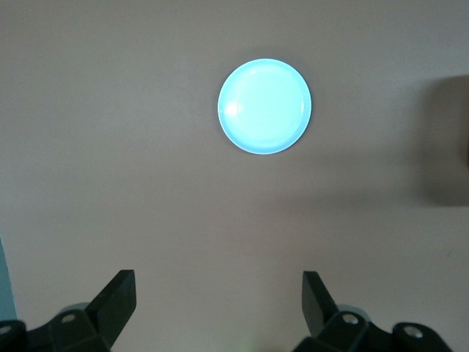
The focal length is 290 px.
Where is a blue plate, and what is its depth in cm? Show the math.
Location: (264, 99)
Endpoints: (231, 140), (298, 72)
Size in pixels = sqrt((298 - 231)^2 + (140 - 72)^2) = 95 px
True size: about 18.5 cm
Depth = focal length * true size / size in pixels = 290 * 18.5 / 95 = 56.5 cm
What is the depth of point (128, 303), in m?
0.143
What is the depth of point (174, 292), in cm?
67.5
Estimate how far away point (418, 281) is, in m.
0.616
